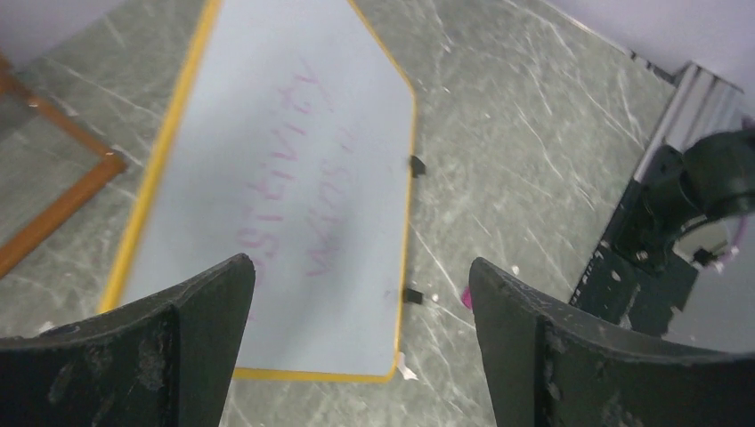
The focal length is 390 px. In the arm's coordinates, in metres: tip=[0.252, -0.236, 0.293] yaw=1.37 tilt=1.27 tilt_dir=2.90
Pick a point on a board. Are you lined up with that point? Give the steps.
Board: pixel (276, 184)
Spot straight below the gripper: (342, 316)
Gap right in the image ≈ -0.051 m
Gap up in the image ≈ 0.076 m
Image right, in the arm's axes = (cos(yaw), sin(yaw)) = (cos(1.37), sin(1.37)) = (0.199, 0.980)
Image up, in the arm's axes = (-sin(yaw), cos(yaw)) = (-0.980, 0.199)
Move = gap right * image right + gap up * image up = -0.051 * (0.199, 0.980) + 0.076 * (-0.980, 0.199) = (-0.085, -0.035) m
Target = tip + move = (0.252, -0.236) + (-0.085, -0.035) = (0.167, -0.271) m
Distance to move = sqrt((-0.085)^2 + (-0.035)^2) = 0.092 m
Lined up (within 0.02 m)? 0.092 >= 0.02, so no
